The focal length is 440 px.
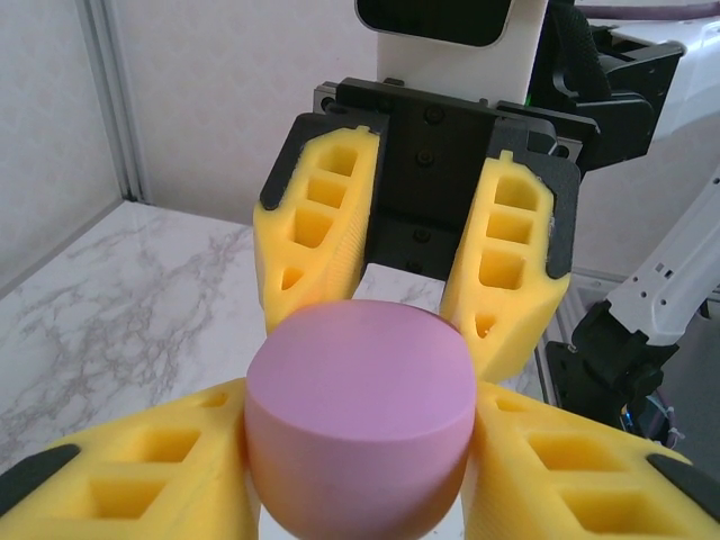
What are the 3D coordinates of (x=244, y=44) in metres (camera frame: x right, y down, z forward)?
(-0.170, -0.342, 0.666)

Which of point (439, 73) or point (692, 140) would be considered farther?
point (692, 140)

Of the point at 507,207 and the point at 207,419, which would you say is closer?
the point at 207,419

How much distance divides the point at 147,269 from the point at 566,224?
0.651 meters

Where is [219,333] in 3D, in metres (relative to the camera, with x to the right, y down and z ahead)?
(-0.176, 0.082, 0.568)

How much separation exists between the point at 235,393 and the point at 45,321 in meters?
0.594

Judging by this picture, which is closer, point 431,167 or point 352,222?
point 352,222

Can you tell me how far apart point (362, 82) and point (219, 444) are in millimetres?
121

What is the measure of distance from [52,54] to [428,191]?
27.47 inches

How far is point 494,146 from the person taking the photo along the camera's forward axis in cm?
12.2

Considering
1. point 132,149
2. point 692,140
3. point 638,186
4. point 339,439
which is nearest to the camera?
point 339,439

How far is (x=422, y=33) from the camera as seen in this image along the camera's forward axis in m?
0.125

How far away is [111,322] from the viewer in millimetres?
560

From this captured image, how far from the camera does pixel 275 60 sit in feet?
2.204

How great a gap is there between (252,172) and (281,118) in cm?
12.0

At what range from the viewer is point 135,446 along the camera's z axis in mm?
69

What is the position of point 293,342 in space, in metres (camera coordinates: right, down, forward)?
(-0.011, 0.013, 0.079)

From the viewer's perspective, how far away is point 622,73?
20.7 centimetres

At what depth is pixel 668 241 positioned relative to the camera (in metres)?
0.410

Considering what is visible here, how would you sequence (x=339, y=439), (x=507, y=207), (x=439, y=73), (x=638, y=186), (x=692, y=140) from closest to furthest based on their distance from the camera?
1. (x=339, y=439)
2. (x=507, y=207)
3. (x=439, y=73)
4. (x=692, y=140)
5. (x=638, y=186)

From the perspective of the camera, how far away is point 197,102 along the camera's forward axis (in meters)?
0.736

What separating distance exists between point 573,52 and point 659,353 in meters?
0.372

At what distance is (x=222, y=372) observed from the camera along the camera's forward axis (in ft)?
1.704
